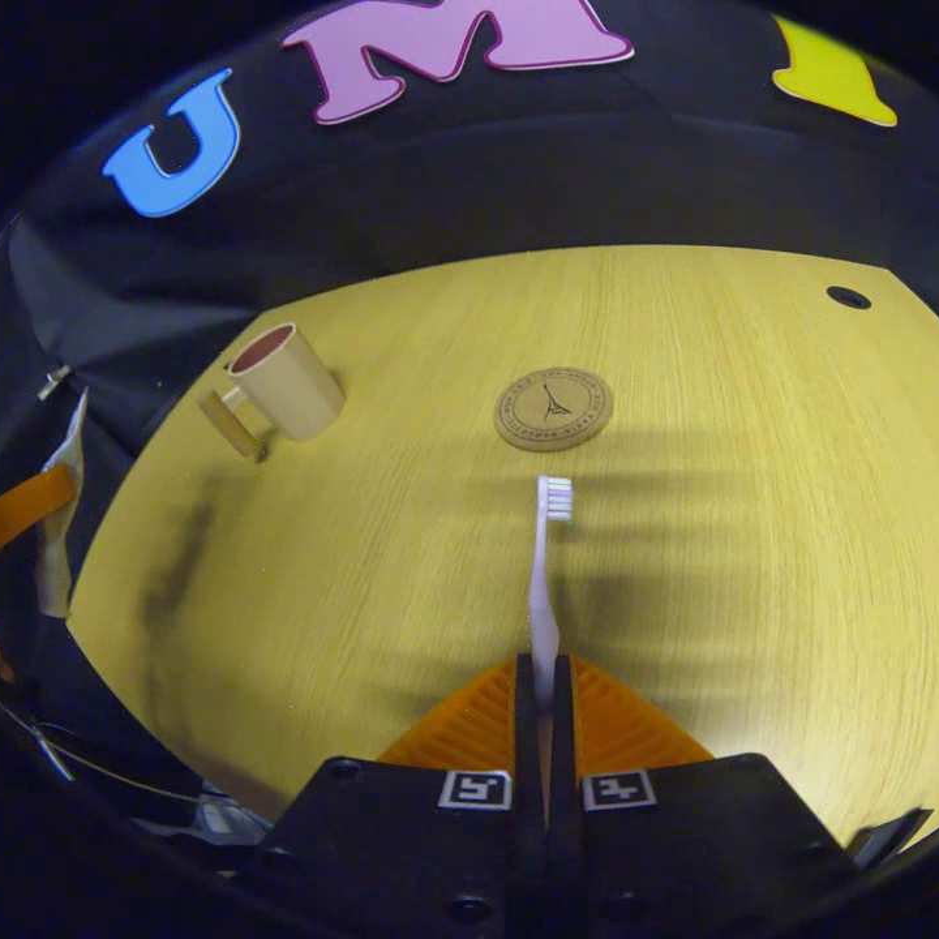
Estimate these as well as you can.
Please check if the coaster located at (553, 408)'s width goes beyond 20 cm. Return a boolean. False
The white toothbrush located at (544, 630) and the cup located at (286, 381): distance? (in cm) About 31.9 cm apart.
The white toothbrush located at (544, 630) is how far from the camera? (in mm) Estimated at 148 mm.
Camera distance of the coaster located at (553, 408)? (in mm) It's 330 mm away.
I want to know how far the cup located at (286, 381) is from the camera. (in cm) About 31.4 cm from the camera.
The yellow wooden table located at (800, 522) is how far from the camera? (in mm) Depth: 230 mm.
